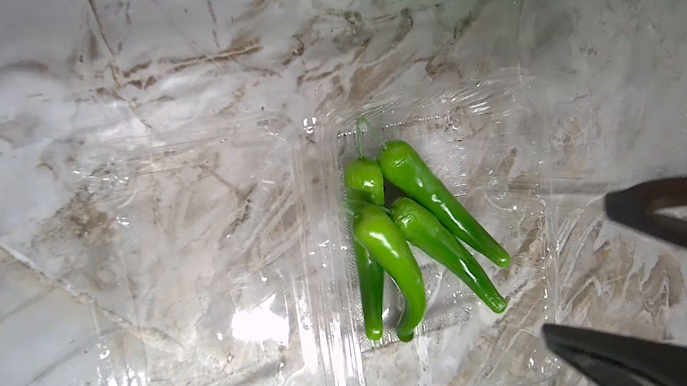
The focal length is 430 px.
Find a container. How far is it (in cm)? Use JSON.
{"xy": [243, 356], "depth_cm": 26.7}
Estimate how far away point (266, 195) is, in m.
0.260
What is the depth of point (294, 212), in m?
0.266
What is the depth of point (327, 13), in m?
0.257
